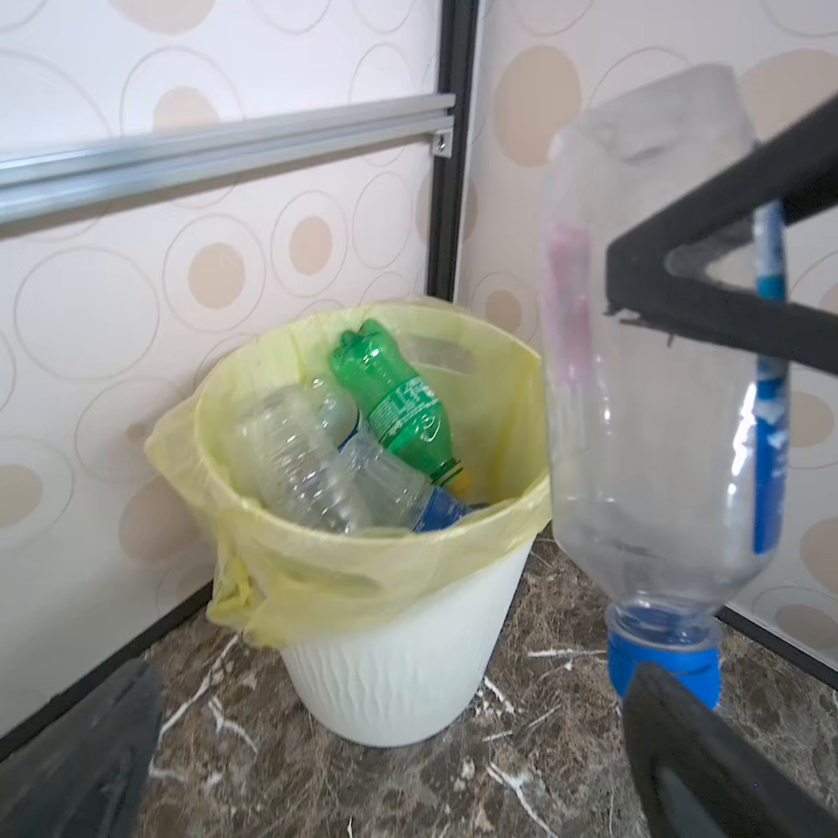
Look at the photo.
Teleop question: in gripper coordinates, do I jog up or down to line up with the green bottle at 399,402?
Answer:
down
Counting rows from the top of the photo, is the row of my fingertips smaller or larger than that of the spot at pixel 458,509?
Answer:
larger
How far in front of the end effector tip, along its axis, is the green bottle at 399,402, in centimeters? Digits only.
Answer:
28.9
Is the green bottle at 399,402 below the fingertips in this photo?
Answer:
no
